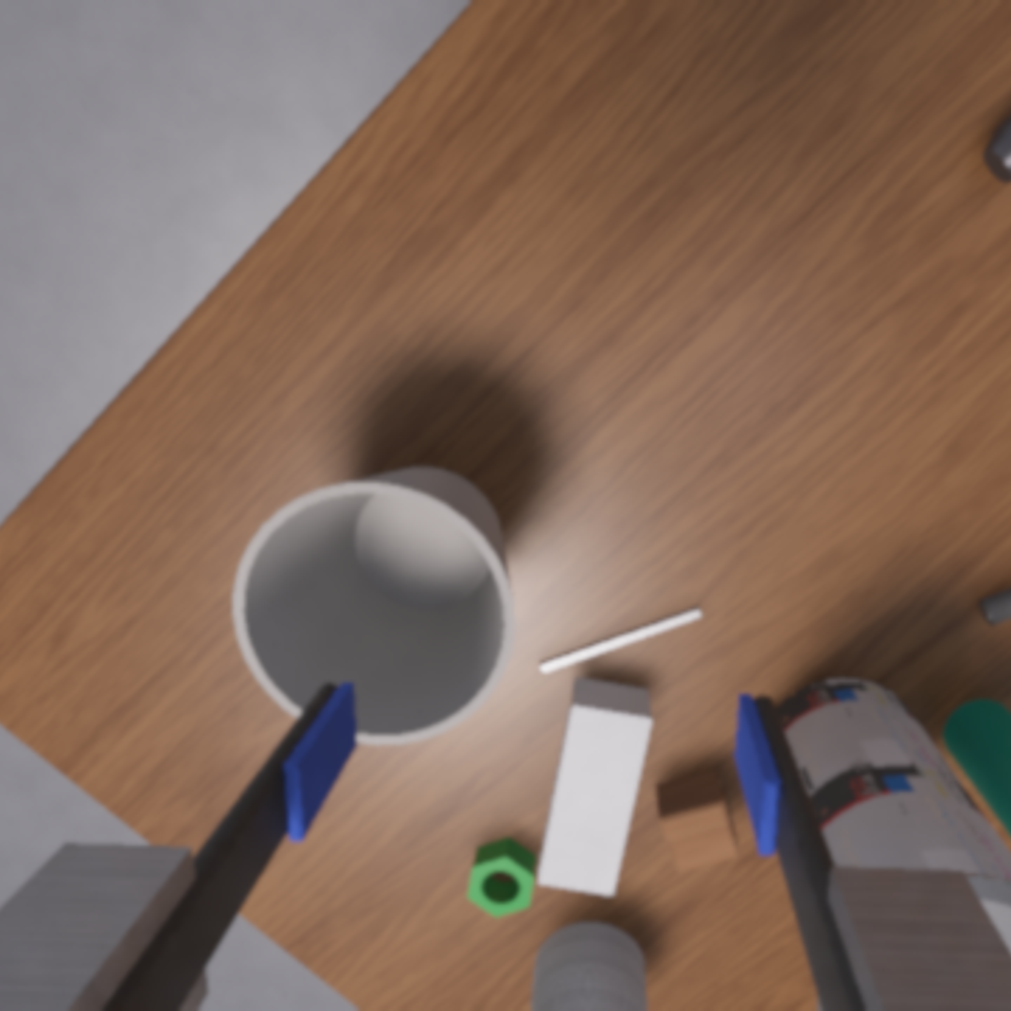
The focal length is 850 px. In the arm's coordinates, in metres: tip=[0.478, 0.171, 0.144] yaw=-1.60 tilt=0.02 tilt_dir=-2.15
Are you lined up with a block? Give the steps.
Block: at (593, 784)
Going straight down, the gripper lands at: (577, 469)
Gap right in the picture ≈ 0.008 m
Gap up in the picture ≈ -0.118 m
Picture right, in the arm's axes = (cos(yaw), sin(yaw)) = (cos(-1.60), sin(-1.60)) = (-0.029, -1.000)
Picture up, in the arm's axes = (-sin(yaw), cos(yaw)) = (1.000, -0.029)
Move = gap right × picture right + gap up × picture up = 0.008 × (-0.029, -1.000) + (-0.118) × (1.000, -0.029) = (-0.118, -0.005) m
New position = tip + move = (0.478, 0.171) + (-0.118, -0.005) = (0.360, 0.166) m
Length of the move = √((-0.118)² + (-0.005)²) = 0.118 m
Lined up (within 0.02 m)? 0.118 ≥ 0.02, so no
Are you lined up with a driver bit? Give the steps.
Driver bit: at (622, 638)
Going straight down, the gripper lands at: (577, 469)
Gap right in the picture ≈ 0.018 m
Gap up in the picture ≈ -0.066 m
Picture right, in the arm's axes = (cos(yaw), sin(yaw)) = (cos(-1.60), sin(-1.60)) = (-0.029, -1.000)
Picture up, in the arm's axes = (-sin(yaw), cos(yaw)) = (1.000, -0.029)
Move = gap right × picture right + gap up × picture up = 0.018 × (-0.029, -1.000) + (-0.066) × (1.000, -0.029) = (-0.067, -0.016) m
New position = tip + move = (0.478, 0.171) + (-0.067, -0.016) = (0.411, 0.155) m
Length of the move = √((-0.067)² + (-0.016)²) = 0.069 m
Lined up (within 0.02 m)? 0.069 ≥ 0.02, so no
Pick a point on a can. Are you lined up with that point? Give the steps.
Can: at (914, 815)
Going straight down, the gripper lands at: (577, 469)
Gap right in the picture ≈ 0.102 m
Gap up in the picture ≈ -0.081 m
Picture right, in the arm's axes = (cos(yaw), sin(yaw)) = (cos(-1.60), sin(-1.60)) = (-0.029, -1.000)
Picture up, in the arm's axes = (-sin(yaw), cos(yaw)) = (1.000, -0.029)
Move = gap right × picture right + gap up × picture up = 0.102 × (-0.029, -1.000) + (-0.081) × (1.000, -0.029) = (-0.084, -0.100) m
New position = tip + move = (0.478, 0.171) + (-0.084, -0.100) = (0.394, 0.071) m
Length of the move = √((-0.084)² + (-0.100)²) = 0.131 m
Lined up (within 0.02 m)? 0.131 ≥ 0.02, so no
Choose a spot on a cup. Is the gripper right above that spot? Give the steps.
Cup: at (380, 602)
Going straight down, the gripper lands at: (577, 469)
Gap right in the picture ≈ -0.074 m
Gap up in the picture ≈ -0.050 m
Picture right, in the arm's axes = (cos(yaw), sin(yaw)) = (cos(-1.60), sin(-1.60)) = (-0.029, -1.000)
Picture up, in the arm's axes = (-sin(yaw), cos(yaw)) = (1.000, -0.029)
Move = gap right × picture right + gap up × picture up = -0.074 × (-0.029, -1.000) + (-0.050) × (1.000, -0.029) = (-0.048, 0.075) m
New position = tip + move = (0.478, 0.171) + (-0.048, 0.075) = (0.430, 0.246) m
Length of the move = √((-0.048)² + 0.075²) = 0.089 m
Lined up (within 0.02 m)? 0.089 ≥ 0.02, so no
